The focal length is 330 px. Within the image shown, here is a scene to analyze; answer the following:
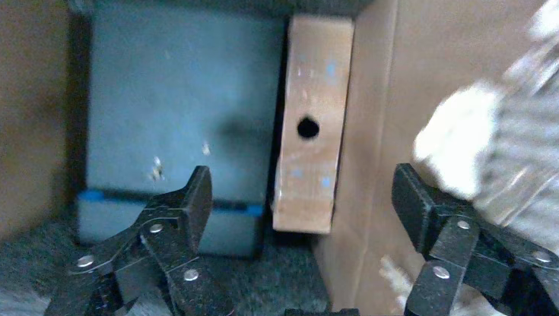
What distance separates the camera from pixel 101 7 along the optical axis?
27.7 cm

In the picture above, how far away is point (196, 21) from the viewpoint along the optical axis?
0.914 ft

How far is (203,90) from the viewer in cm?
28.7

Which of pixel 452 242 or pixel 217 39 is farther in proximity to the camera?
pixel 217 39

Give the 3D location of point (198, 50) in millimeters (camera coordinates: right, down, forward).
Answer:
(-69, -91, 282)

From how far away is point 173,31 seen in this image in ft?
0.917

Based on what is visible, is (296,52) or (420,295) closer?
(420,295)

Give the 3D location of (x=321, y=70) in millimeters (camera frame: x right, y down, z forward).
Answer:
(33, -69, 262)

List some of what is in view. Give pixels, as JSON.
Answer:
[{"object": "box", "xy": [310, 153]}]

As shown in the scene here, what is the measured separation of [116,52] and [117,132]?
68 mm

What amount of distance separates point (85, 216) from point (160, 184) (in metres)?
0.067

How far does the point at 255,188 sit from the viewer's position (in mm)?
301

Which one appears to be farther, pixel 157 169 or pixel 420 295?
pixel 157 169

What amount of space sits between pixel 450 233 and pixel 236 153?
0.217m

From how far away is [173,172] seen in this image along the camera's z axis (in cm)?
29.6

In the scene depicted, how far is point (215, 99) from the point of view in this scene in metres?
0.288

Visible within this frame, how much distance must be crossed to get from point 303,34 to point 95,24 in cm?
17.5

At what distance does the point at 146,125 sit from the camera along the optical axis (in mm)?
290
